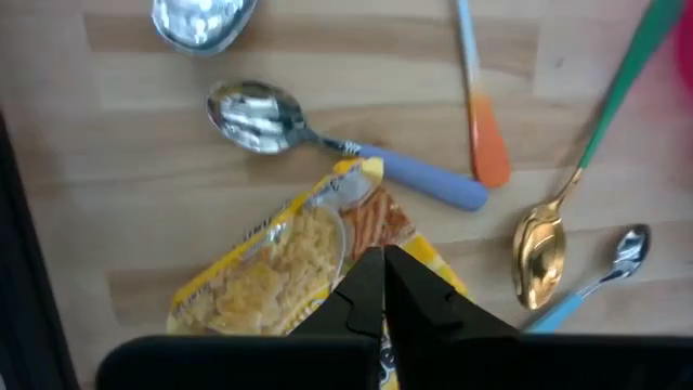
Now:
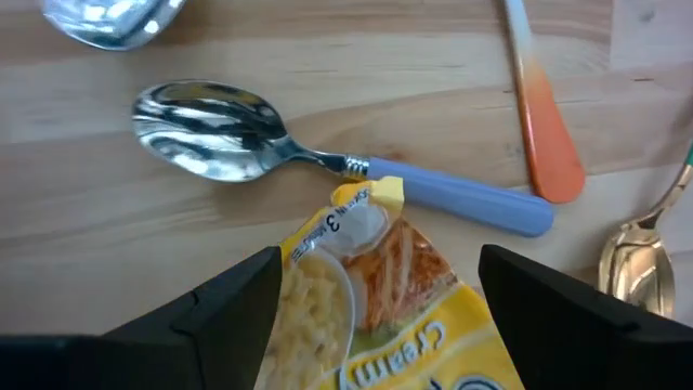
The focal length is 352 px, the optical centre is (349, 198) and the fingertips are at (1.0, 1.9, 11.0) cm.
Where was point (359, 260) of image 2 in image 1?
[350, 211]
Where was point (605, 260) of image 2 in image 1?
[520, 229]
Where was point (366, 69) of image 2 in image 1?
[365, 81]
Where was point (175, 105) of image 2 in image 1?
[239, 98]
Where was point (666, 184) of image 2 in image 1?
[565, 180]
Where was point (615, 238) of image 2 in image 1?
[528, 216]
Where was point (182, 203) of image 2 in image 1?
[226, 164]
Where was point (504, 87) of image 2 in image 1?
[458, 102]
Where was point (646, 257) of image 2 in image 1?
[548, 229]
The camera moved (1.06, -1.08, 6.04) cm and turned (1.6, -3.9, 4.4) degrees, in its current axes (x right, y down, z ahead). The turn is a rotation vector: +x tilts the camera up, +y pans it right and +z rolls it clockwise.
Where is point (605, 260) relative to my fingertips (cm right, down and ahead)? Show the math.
Same point in image 1: (520, 229)
Lens distortion: small
With the camera's turn undone = (520, 229) rotated by (-1.6, 3.9, -4.4) degrees = (553, 226)
Parallax in x = 553 - 605 = -52 px
Pixels from centre = 553 - 349 = 204 px
Depth = (focal length * move right - pixels from centre * move ahead) / parallax = (352 * 1.06 - 204 * 6.04) / (-52) = (373.12 - 1232.16) / (-52) = -859.04 / (-52) = 16.5 cm
Right of the camera: about 12.2 cm
Down from the camera: about 2.9 cm
From the fingertips = (right, down, depth) - fingertips = (12.2, 2.9, 16.5) - (1.0, 1.9, 11.0) = (11.2, 1.0, 5.5) cm
Between the fingers? no
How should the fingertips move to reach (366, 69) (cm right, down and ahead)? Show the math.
Same point in image 1: (365, 81)
Lens distortion: small
With the camera's turn undone = (365, 81) rotated by (-1.6, 3.9, -4.4) degrees = (380, 90)
Parallax in y = 90 - 69 = 21 px
Pixels from centre = 90 - 198 = -108 px
Depth = (focal length * move down - pixels from centre * move ahead) / parallax = (352 * (-1.08) - (-108) * 6.04) / 21 = (-380.16 - (-652.32)) / 21 = 272.16 / 21 = 13.0 cm
Right of the camera = (x - centre x) * depth / focal length = (366 - 349) * 13.0 / 352 = 0.6 cm
Down from the camera = (y - centre y) * depth / focal length = (69 - 198) * 13.0 / 352 = -4.8 cm
From the fingertips = (right, down, depth) - fingertips = (0.6, -4.8, 13.0) - (1.0, 1.9, 11.0) = (-0.4, -6.7, 2.0) cm
Between the fingers? no
